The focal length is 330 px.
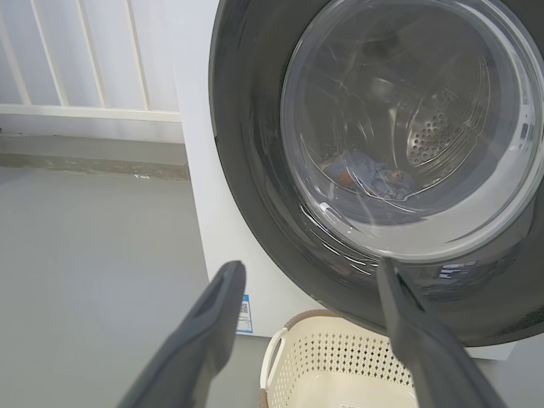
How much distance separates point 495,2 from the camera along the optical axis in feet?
1.041

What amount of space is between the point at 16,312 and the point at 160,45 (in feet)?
2.756

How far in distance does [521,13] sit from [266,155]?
32.9 centimetres

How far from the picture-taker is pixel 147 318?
2.405 feet

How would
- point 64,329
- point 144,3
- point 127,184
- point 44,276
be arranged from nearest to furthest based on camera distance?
point 64,329
point 44,276
point 144,3
point 127,184

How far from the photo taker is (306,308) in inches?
22.77

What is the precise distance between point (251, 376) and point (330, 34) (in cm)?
56.3

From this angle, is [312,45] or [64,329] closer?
[312,45]

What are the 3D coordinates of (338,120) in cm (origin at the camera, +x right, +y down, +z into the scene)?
(9.0, -11.2, 44.1)

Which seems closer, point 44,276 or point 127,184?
point 44,276

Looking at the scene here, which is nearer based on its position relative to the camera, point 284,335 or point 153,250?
point 284,335

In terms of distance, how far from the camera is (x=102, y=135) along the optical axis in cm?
143.7

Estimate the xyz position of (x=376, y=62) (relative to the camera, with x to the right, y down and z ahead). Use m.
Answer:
(0.129, -0.175, 0.397)

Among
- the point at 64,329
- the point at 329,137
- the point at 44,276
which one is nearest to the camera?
the point at 329,137

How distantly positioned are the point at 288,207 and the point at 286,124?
114 millimetres

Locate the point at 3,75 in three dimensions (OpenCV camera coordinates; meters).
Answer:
(-0.989, -0.476, 1.333)

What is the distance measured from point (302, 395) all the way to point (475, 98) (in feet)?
1.732

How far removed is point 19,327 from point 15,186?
816 millimetres

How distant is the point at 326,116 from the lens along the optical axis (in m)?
0.441

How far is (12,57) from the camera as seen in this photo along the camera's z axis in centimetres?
127.0

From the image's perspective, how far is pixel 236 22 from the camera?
0.369 m

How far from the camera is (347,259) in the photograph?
1.491ft

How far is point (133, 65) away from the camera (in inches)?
46.62
